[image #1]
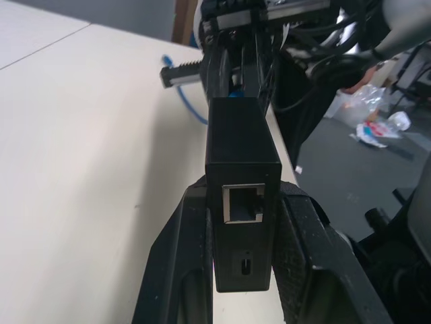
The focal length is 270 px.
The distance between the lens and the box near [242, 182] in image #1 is 7.2 centimetres.
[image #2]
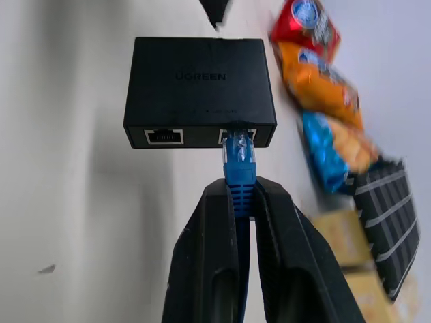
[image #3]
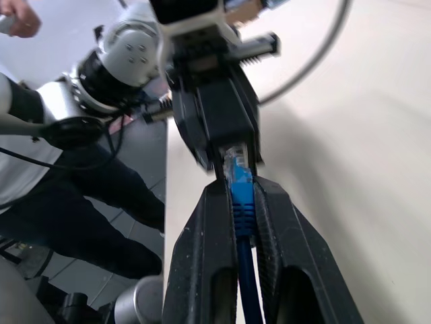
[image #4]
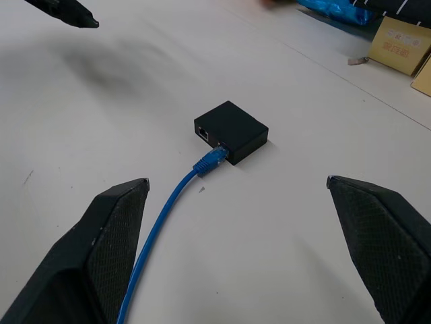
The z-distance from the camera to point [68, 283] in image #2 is 12.1 centimetres.
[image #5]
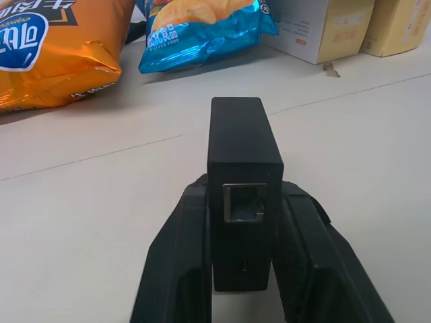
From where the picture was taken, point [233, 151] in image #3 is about 11.2 centimetres away.
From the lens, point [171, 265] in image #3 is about 6.4 centimetres away.
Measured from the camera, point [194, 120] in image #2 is 9.9 centimetres away.
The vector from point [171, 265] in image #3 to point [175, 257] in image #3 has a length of 0.2 centimetres.
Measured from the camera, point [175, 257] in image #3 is 6.5 centimetres away.
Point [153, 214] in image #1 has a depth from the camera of 22.1 centimetres.
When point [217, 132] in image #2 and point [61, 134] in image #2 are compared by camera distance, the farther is point [61, 134] in image #2.
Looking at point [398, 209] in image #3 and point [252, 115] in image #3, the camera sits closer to point [252, 115] in image #3.
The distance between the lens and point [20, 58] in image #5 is 19.2 centimetres.
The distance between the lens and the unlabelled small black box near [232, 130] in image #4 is 23.8 centimetres.
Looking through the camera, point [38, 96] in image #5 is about 21.3 centimetres away.
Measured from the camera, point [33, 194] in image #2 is 12.3 centimetres away.
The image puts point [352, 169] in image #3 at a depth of 22.3 centimetres.
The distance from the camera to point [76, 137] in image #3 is 30.3 centimetres.
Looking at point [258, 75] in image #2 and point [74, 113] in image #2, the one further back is point [74, 113] in image #2.
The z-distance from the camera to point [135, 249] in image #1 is 19.3 centimetres.
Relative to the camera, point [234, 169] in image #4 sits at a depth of 23.2 centimetres.
